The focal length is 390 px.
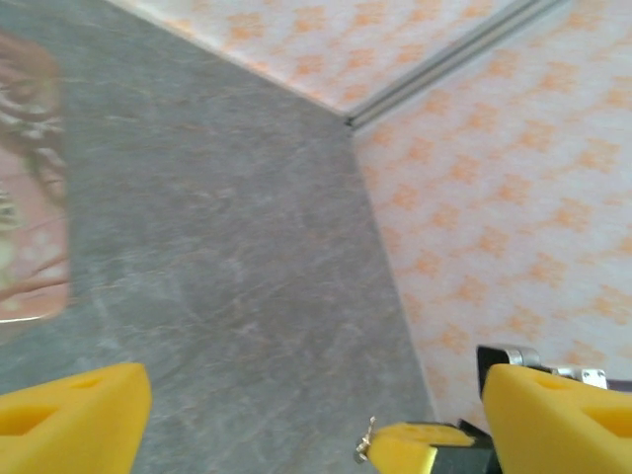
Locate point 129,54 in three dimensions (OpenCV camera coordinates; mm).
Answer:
(-194, -196, 413)

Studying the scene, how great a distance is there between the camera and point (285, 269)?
0.482 metres

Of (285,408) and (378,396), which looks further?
(378,396)

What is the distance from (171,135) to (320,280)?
258mm

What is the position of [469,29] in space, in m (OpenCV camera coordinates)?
(0.279, -0.368, 0.678)

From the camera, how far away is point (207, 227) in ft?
1.346

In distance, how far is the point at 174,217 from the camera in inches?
15.07

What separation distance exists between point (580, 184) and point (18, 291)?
2.306ft

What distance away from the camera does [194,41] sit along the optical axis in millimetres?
528

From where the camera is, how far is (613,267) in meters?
0.568

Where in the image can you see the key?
[367, 442]

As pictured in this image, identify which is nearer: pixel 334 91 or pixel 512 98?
pixel 512 98

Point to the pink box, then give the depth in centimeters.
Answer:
[30, 197], 21.1 centimeters

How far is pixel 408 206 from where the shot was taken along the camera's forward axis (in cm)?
77.5

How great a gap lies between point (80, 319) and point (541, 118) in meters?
0.701

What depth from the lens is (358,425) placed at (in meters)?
0.481

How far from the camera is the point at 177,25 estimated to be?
49.9cm

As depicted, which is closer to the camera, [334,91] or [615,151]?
[615,151]

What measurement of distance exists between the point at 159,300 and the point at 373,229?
1.451ft
